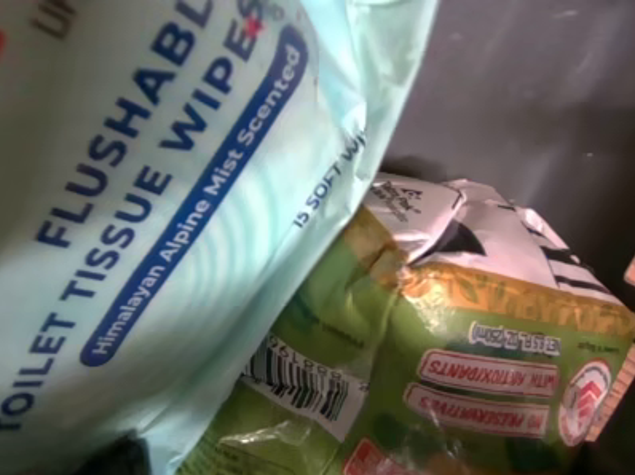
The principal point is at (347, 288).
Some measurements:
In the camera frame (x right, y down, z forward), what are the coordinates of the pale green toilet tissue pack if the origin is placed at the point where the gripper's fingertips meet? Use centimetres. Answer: (-2.8, -4.9, -3.3)
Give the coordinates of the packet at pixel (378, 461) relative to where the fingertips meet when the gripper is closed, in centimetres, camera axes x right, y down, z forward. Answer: (0.6, -0.8, -1.8)
